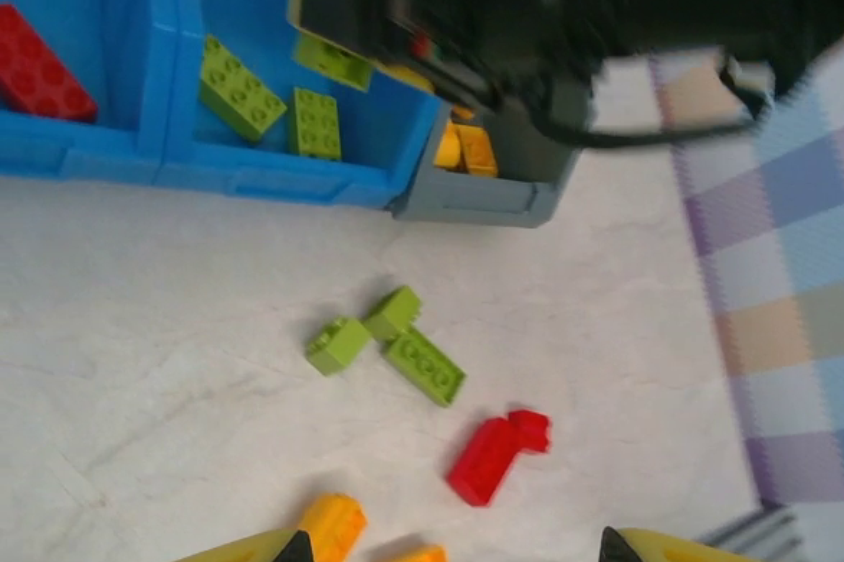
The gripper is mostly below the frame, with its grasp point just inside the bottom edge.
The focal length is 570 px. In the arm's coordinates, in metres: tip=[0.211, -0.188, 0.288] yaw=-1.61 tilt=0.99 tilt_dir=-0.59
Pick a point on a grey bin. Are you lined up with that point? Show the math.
Grey bin: pixel (489, 200)
Going straight down, the gripper lands at: (131, 547)
Error right in the image: about 0.198 m
Error up in the image: about 0.254 m
Image right, in the arm's axes = (cos(yaw), sin(yaw)) = (cos(-1.61), sin(-1.61)) = (-0.039, -0.999)
Image up, in the arm's axes = (-sin(yaw), cos(yaw)) = (0.999, -0.039)
Move = error right * image right + error up * image up = 0.198 * (-0.039, -0.999) + 0.254 * (0.999, -0.039) = (0.246, -0.208) m
Goal = tip + move = (0.211, -0.188) + (0.246, -0.208) = (0.457, -0.396) m
Distance to move = sqrt(0.246^2 + (-0.208)^2) = 0.322 m
Lined up (within 0.02 m)? 0.322 >= 0.02, so no
